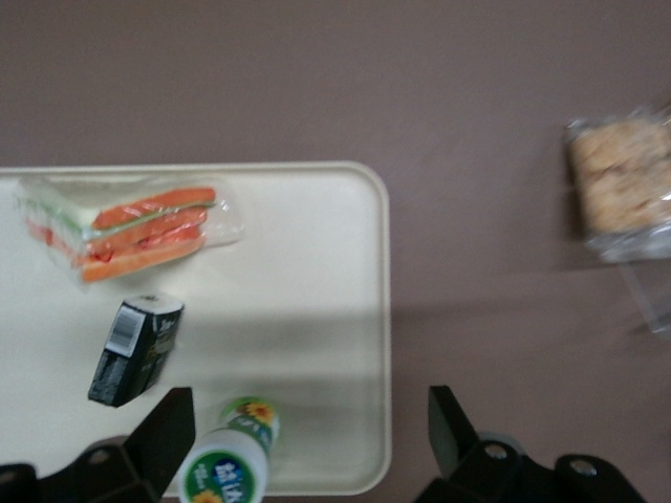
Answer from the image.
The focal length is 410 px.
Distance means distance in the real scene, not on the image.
Input: Distance of the point at x=318, y=191 relative to the point at x=135, y=410?
Output: roughly 9 in
Input: At what distance from the camera does the point at x=628, y=189 appear?
Output: roughly 11 in
Input: What distance separates the point at x=135, y=410 from the camera?
Output: roughly 13 in
Input: Find the depth of the point at x=318, y=191.
Output: roughly 13 in
Input: Taking depth into account, what's the distance between the point at x=86, y=439 and the point at x=244, y=105?
Output: roughly 12 in
Input: Estimate how far from the lens the point at x=355, y=459 is.
Output: roughly 13 in
